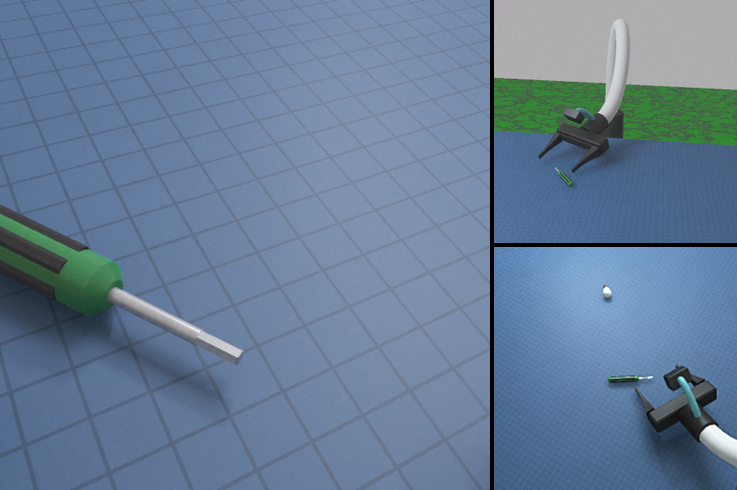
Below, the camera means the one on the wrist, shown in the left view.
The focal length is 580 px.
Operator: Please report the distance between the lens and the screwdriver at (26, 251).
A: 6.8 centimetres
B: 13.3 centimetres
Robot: B
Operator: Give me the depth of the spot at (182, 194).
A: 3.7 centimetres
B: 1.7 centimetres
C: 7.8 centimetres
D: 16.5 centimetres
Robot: D
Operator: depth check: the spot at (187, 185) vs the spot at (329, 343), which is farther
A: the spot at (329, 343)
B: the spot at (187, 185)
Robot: B
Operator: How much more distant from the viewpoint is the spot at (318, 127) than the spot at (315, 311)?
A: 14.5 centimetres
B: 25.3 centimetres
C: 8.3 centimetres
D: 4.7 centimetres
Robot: D
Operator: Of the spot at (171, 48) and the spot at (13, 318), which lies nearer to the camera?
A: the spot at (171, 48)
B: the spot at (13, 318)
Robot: B
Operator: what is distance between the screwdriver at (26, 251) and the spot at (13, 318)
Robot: 1.6 centimetres.
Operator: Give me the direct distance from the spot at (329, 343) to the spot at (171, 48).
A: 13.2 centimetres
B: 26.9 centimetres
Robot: A
